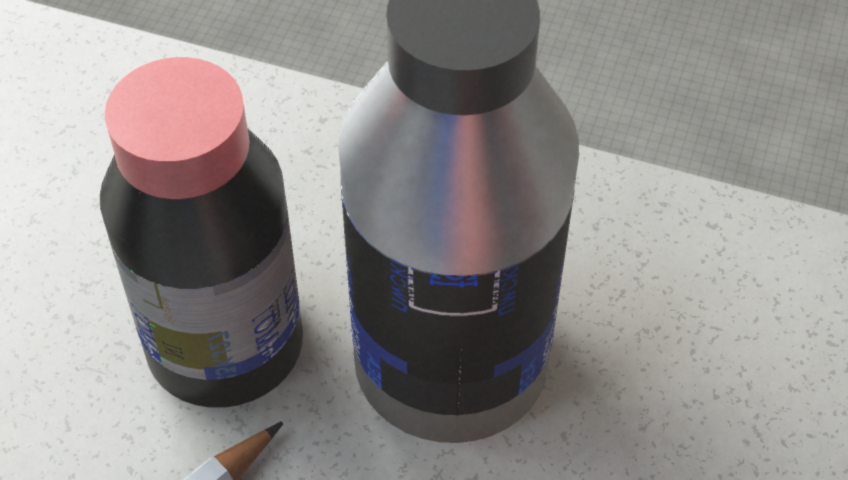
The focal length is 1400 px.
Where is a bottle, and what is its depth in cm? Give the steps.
Position in the image: (200, 234)
Edge pixels: (114, 256), (286, 207)
Size in the image = √((286 − 114)² + (256 − 207)²) = 179 px
Physical size ≈ 4.1 cm
Depth = focal length × physical size ÷ size in the image = 1400 × 4.1 ÷ 179 = 32.1 cm
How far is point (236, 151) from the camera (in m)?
0.305
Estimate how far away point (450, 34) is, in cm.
26.9
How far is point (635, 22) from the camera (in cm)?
134.8
